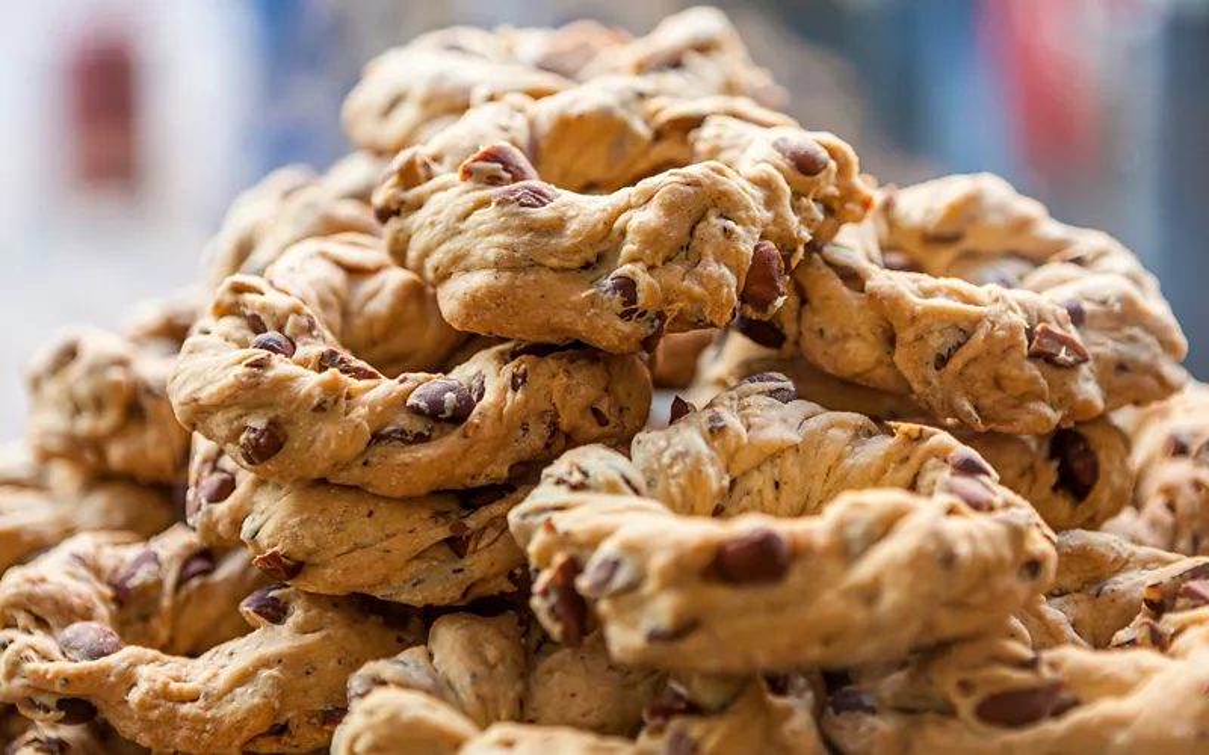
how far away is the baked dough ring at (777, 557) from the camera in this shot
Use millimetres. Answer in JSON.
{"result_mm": 266}
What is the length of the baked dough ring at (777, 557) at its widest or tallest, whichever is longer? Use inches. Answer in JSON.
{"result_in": 3.4}
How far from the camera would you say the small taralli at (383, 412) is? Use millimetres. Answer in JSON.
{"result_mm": 316}
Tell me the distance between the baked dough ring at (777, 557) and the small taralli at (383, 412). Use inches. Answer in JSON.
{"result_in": 3.4}
